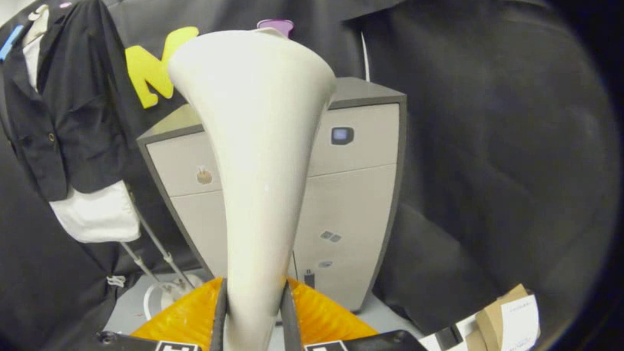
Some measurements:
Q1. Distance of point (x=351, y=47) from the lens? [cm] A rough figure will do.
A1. 64 cm

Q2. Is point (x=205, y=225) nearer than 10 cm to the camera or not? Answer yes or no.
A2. No

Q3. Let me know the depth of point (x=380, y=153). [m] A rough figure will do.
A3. 0.30 m

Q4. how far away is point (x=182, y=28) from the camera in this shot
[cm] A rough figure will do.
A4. 48 cm

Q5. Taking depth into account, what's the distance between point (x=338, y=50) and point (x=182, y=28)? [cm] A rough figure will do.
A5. 45 cm

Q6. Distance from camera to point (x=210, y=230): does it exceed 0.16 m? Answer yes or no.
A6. Yes

